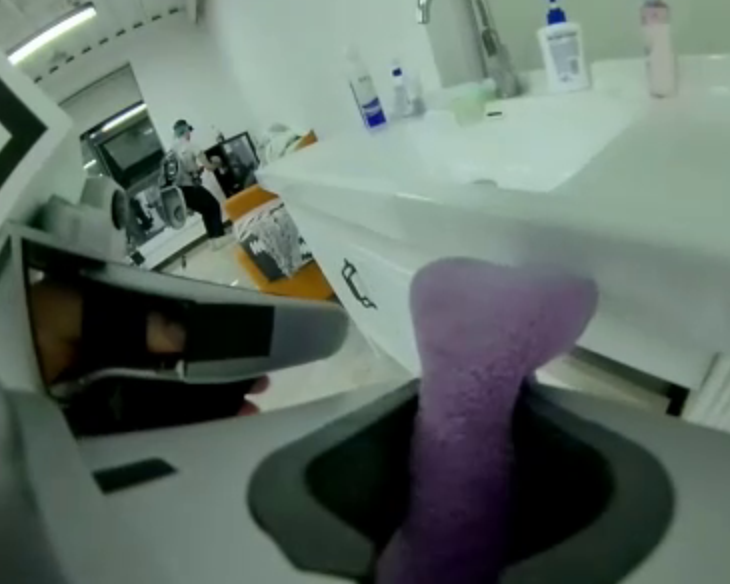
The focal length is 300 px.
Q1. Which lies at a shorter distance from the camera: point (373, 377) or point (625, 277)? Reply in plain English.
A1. Going with point (625, 277).

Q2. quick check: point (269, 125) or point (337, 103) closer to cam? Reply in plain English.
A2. Point (337, 103), by the look of it.

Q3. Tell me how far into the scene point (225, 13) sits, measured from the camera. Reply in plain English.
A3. Its depth is about 192.9cm.

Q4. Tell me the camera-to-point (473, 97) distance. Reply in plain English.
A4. Close to 48.2cm.

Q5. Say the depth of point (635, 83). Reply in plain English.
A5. 26.5cm, roughly.

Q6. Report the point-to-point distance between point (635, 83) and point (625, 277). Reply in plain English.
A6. Somewhere around 47.1cm.

